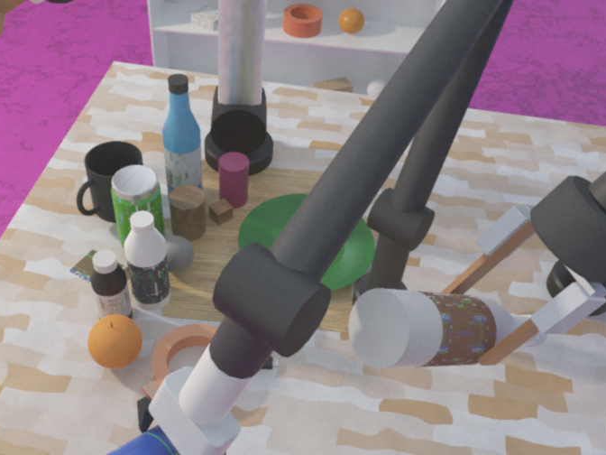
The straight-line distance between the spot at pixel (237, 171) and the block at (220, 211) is three inches.
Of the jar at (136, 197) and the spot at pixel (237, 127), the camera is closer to the jar at (136, 197).
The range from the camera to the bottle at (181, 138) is thirty-nine inches.
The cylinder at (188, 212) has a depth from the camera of thirty-nine inches.
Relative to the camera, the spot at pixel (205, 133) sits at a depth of forty-nine inches.
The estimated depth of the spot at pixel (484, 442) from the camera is thirty-three inches.
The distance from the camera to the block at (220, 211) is forty-two inches.
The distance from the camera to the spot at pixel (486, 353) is twenty-two inches.
